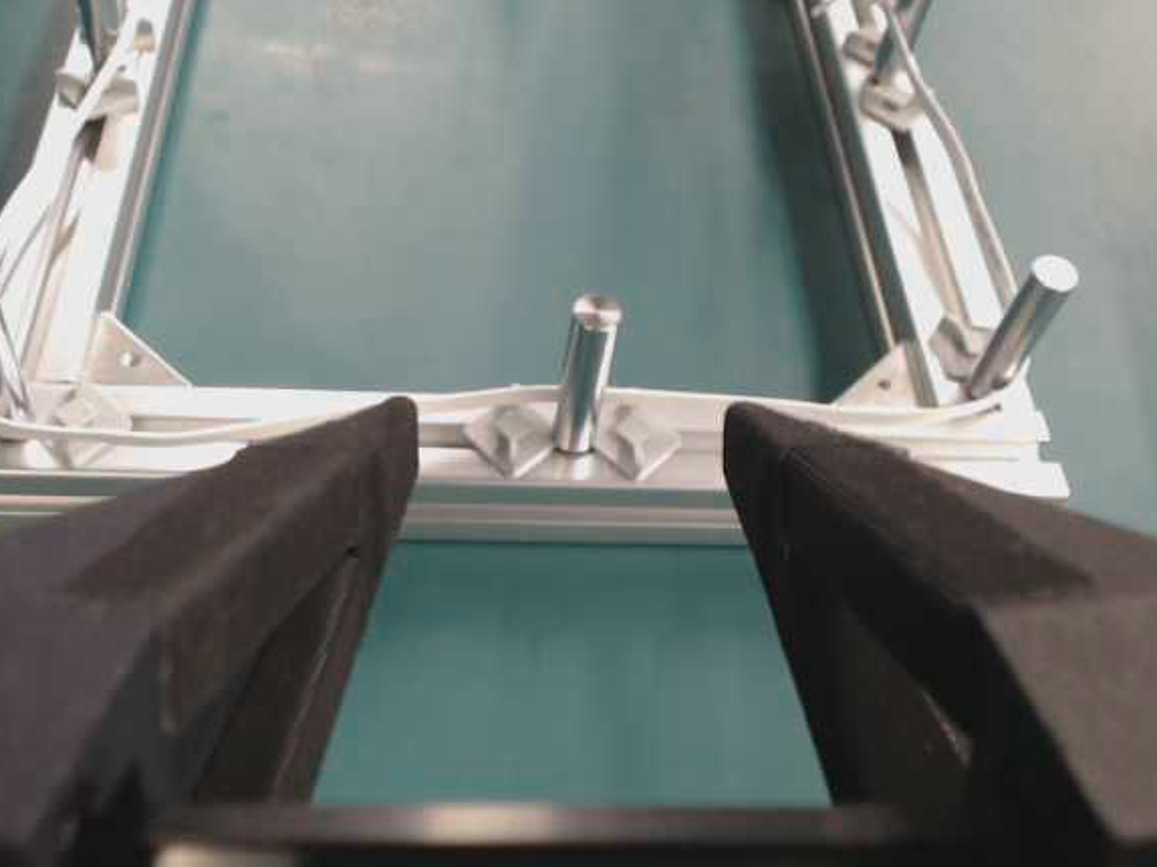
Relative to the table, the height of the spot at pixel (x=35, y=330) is 23mm.
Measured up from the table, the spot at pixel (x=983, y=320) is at 32mm.
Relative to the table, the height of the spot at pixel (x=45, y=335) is 22mm.
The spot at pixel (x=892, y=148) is 29mm above the table.
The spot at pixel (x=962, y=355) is 32mm above the table.
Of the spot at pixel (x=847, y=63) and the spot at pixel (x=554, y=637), the spot at pixel (x=847, y=63) is higher.
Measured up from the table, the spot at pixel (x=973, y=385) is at 34mm.
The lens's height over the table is 312mm.
